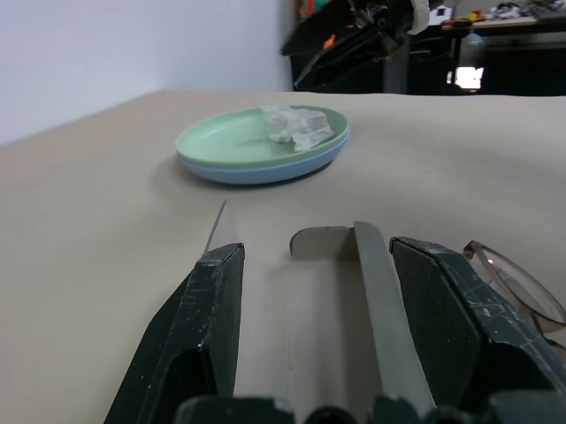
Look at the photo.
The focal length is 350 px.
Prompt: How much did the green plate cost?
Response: I can't tell its price from the photo.

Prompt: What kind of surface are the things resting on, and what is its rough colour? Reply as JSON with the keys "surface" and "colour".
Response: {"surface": "tabletop", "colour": "beige"}

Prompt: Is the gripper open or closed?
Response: Open, jaws apart

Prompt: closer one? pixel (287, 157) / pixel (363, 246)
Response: Pixel (363, 246)

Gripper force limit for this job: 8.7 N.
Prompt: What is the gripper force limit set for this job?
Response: 8.7 N

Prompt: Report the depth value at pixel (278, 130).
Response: 40cm

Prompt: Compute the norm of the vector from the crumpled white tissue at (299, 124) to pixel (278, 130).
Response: 3cm

